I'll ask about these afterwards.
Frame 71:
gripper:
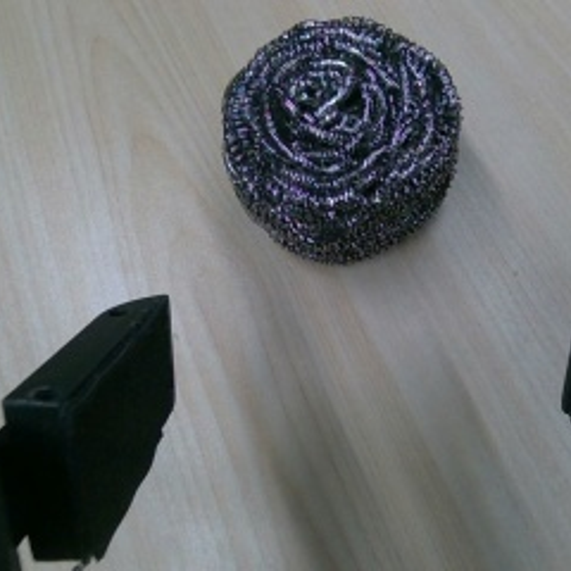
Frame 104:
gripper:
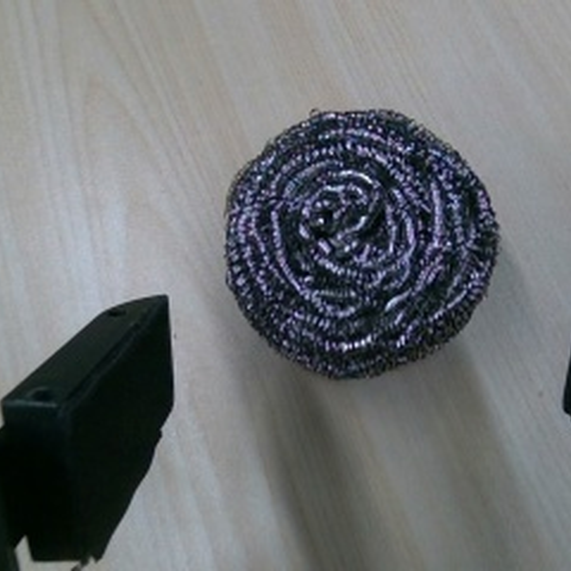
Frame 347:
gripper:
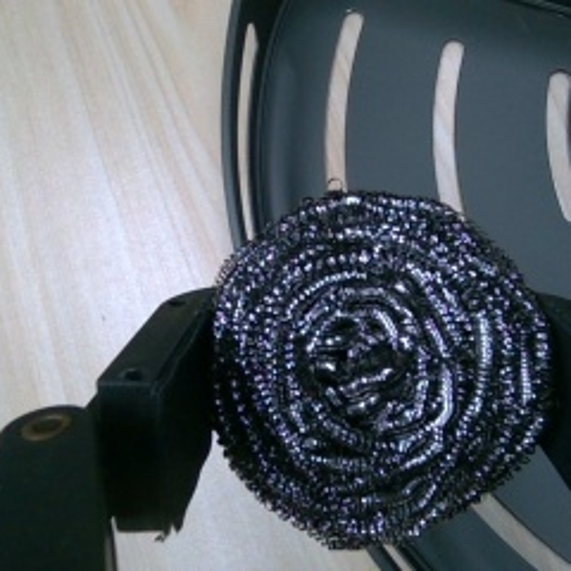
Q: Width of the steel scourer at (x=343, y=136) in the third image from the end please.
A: 59 mm.
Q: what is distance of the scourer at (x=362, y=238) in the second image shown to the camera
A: 102 mm.
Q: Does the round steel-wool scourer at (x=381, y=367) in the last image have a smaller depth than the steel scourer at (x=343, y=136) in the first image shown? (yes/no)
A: Yes.
